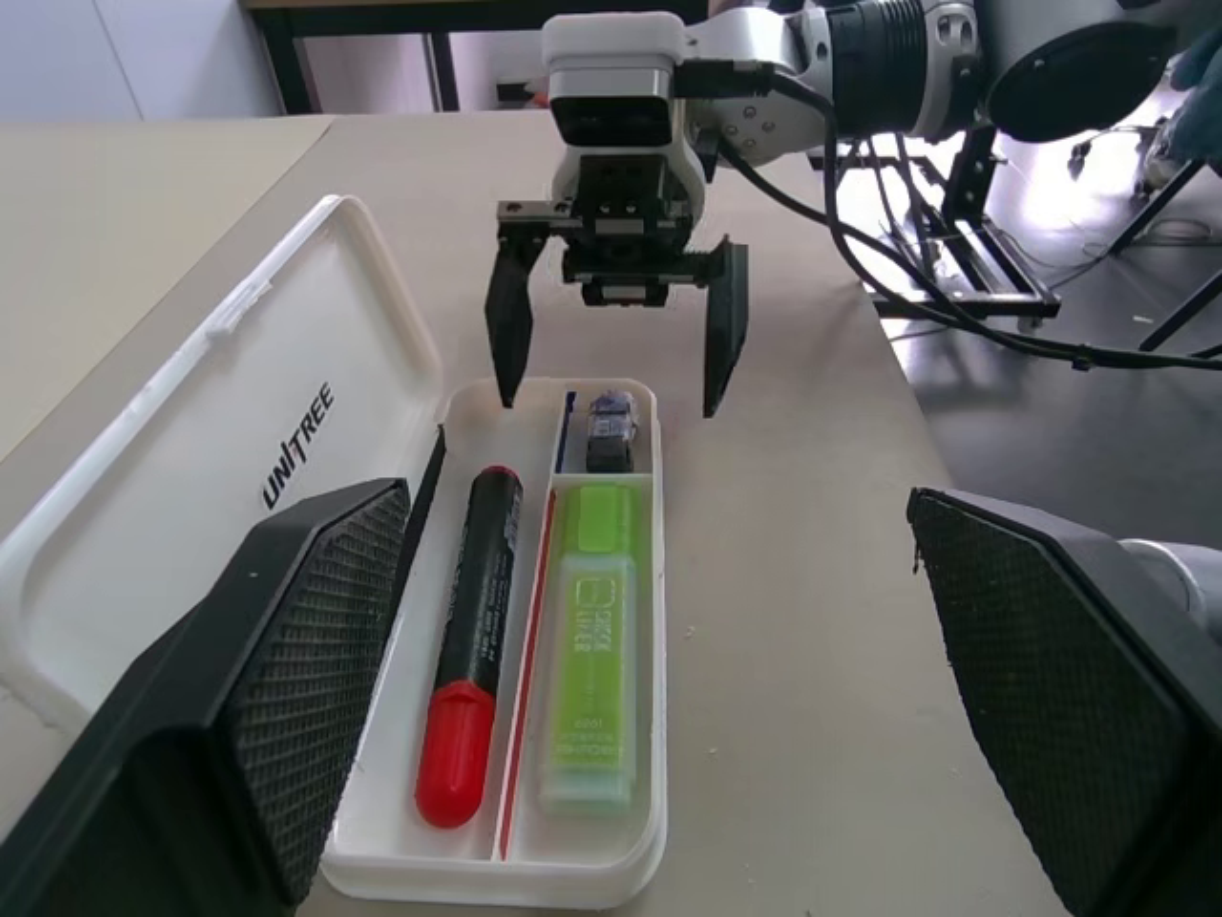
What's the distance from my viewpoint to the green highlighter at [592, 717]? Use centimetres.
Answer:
19.8 cm.
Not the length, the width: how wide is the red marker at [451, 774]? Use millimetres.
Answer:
16 mm.
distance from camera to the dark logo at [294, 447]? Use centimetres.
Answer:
21.4 cm.
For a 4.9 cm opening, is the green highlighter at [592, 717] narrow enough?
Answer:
Yes.
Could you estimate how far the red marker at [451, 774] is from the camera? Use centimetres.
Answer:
19.0 cm.
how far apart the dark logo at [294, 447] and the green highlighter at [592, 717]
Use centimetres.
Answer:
11.2 cm.
